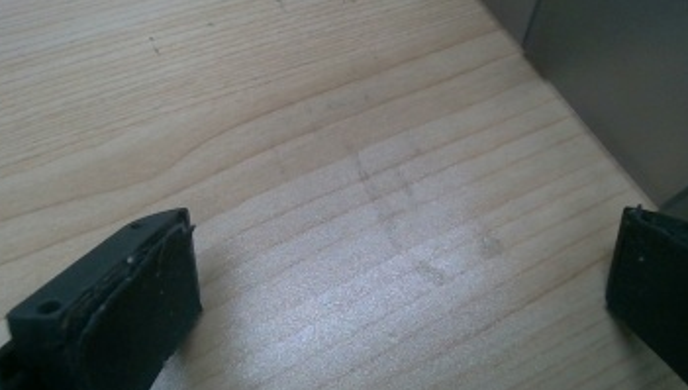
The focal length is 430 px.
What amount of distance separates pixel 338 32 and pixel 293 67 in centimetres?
2.2

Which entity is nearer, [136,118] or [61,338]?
[61,338]

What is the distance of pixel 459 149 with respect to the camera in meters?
0.130

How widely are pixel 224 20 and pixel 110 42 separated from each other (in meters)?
0.042

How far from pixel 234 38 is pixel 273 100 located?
0.034m

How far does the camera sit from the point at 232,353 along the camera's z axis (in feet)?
0.348

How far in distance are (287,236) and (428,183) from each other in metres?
0.044

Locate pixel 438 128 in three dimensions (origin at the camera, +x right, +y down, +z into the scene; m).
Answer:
(0.030, -0.021, 0.134)

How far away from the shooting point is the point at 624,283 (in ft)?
0.281

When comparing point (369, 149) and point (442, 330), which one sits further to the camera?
point (369, 149)

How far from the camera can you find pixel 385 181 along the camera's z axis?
126mm

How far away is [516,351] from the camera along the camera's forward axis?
10.3 cm

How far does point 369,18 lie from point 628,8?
0.272ft

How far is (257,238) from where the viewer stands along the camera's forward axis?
120mm

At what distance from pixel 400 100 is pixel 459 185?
1.38 inches

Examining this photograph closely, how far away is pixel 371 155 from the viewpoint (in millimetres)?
130

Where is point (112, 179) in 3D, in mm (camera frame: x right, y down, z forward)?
(-70, -5, 131)

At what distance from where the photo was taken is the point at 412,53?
148mm

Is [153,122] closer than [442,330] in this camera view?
No

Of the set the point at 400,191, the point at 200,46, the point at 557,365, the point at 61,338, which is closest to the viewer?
the point at 61,338

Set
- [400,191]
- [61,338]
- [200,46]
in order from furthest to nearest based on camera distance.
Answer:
[200,46] → [400,191] → [61,338]

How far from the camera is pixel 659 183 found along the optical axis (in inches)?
4.51

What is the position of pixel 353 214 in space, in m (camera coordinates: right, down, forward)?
(0.003, 0.006, 0.122)
